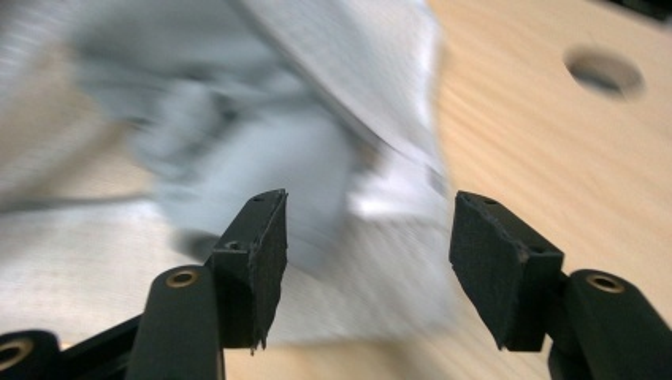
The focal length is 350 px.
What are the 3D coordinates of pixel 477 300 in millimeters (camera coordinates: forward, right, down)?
(85, 35, 27)

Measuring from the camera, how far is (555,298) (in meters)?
0.068

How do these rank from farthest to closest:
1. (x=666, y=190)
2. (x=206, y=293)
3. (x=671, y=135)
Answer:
(x=671, y=135)
(x=666, y=190)
(x=206, y=293)

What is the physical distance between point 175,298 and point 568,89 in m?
0.262

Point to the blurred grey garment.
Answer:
(262, 149)

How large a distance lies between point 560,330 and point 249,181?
13.6cm

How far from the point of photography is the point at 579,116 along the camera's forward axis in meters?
0.214

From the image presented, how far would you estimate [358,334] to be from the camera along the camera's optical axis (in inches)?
5.59

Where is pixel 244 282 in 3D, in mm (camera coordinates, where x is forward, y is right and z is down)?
(69, -18, 19)

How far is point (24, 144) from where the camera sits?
0.661 ft

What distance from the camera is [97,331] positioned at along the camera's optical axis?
0.146 metres

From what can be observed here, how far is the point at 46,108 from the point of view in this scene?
0.715 feet

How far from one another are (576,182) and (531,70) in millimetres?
96

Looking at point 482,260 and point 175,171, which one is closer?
point 482,260

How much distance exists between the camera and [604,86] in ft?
0.752

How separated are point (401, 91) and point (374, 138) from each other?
4.5cm

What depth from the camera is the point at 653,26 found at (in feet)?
0.870

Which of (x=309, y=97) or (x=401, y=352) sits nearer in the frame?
(x=401, y=352)
